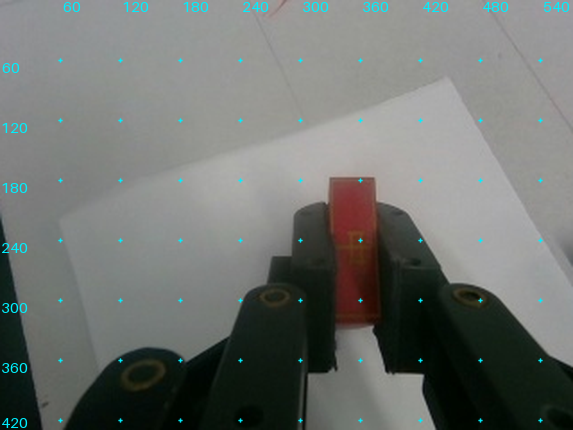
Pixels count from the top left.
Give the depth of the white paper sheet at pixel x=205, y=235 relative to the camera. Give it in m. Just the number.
0.13
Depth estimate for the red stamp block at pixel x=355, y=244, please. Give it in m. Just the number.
0.09
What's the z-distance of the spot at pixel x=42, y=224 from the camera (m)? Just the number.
0.13
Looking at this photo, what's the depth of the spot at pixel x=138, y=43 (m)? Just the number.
0.15
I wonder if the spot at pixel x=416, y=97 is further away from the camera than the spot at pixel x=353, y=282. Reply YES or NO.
YES
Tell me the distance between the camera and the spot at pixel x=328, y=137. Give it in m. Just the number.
0.14
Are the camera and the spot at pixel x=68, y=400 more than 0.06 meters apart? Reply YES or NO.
YES
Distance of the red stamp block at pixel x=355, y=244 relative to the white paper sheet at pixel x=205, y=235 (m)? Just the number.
0.06
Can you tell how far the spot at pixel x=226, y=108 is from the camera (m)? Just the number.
0.14
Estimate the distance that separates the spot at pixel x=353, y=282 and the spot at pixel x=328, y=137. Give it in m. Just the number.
0.07
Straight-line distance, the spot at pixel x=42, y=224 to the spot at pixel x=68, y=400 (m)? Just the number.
0.06
